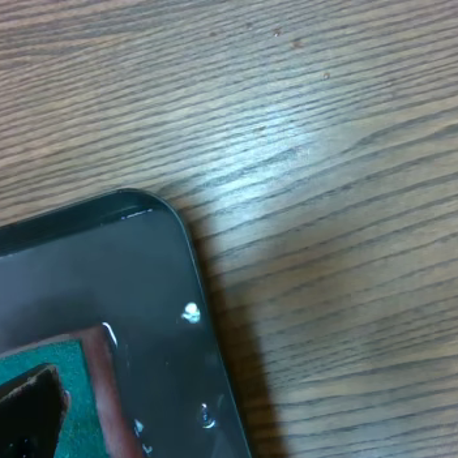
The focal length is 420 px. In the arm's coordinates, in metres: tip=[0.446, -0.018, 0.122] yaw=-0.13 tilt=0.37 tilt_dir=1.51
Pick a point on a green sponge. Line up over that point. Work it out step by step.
Green sponge: pixel (80, 449)
Going straight down, the gripper lands at: (270, 286)
Gap right in the picture ≈ -0.090 m
Gap up in the picture ≈ -0.075 m
Picture right, in the arm's axes = (cos(yaw), sin(yaw)) = (cos(-0.13), sin(-0.13)) = (0.992, -0.130)
Picture up, in the arm's axes = (-sin(yaw), cos(yaw)) = (0.130, 0.992)
Move = gap right * picture right + gap up * picture up = -0.090 * (0.992, -0.130) + (-0.075) * (0.130, 0.992) = (-0.099, -0.063) m
Target = tip + move = (0.446, -0.018) + (-0.099, -0.063) = (0.347, -0.081) m
Distance to move = sqrt((-0.099)^2 + (-0.063)^2) = 0.117 m
Lined up before the move (within 0.02 m)? 0.117 >= 0.02, so no
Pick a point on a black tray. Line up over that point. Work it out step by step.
Black tray: pixel (86, 266)
Going straight down, the gripper lands at: (270, 286)
Gap right in the picture ≈ -0.097 m
Gap up in the picture ≈ 0.009 m
Picture right, in the arm's axes = (cos(yaw), sin(yaw)) = (cos(-0.13), sin(-0.13)) = (0.992, -0.130)
Picture up, in the arm's axes = (-sin(yaw), cos(yaw)) = (0.130, 0.992)
Move = gap right * picture right + gap up * picture up = -0.097 * (0.992, -0.130) + 0.009 * (0.130, 0.992) = (-0.095, 0.022) m
Target = tip + move = (0.446, -0.018) + (-0.095, 0.022) = (0.351, 0.004) m
Distance to move = sqrt((-0.095)^2 + 0.022^2) = 0.098 m
Lined up before the move (within 0.02 m)? 0.098 >= 0.02, so no
